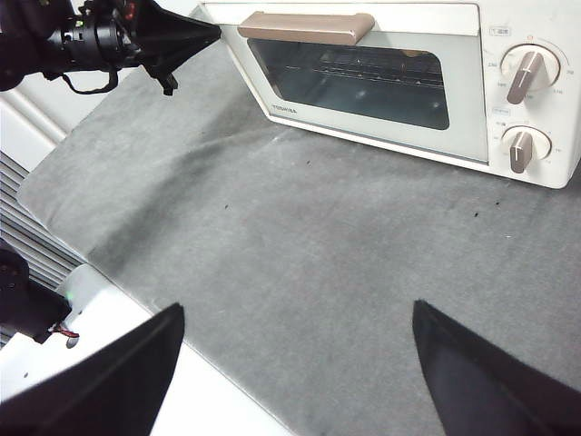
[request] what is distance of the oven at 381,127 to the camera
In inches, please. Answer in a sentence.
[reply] Measured from the camera, the oven at 381,127 is 17.1 inches away.
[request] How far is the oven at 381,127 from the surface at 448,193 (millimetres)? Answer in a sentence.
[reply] The distance from the oven at 381,127 to the surface at 448,193 is 97 millimetres.
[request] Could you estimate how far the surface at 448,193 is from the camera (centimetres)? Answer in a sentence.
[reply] The z-distance from the camera to the surface at 448,193 is 41.9 centimetres.
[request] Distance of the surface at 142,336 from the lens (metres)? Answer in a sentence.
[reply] From where the picture was taken, the surface at 142,336 is about 0.099 metres away.
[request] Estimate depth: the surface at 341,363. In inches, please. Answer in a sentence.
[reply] The depth of the surface at 341,363 is 14.3 inches.
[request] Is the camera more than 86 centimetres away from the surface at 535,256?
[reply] no
